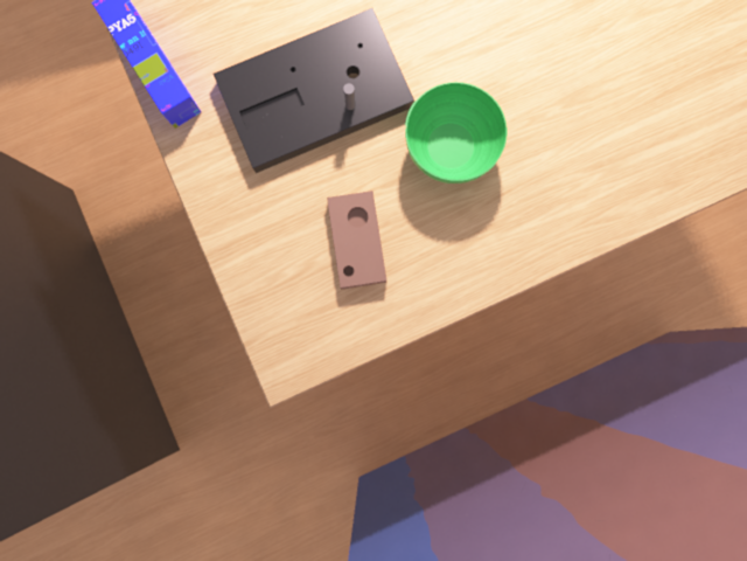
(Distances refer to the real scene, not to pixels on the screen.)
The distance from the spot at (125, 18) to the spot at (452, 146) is 38 centimeters.
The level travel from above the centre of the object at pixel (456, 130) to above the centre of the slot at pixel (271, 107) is 20 centimeters.
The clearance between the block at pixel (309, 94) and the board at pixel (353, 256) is 6 centimeters.
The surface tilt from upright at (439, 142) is 90 deg.
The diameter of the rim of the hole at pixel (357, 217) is 2 centimeters.
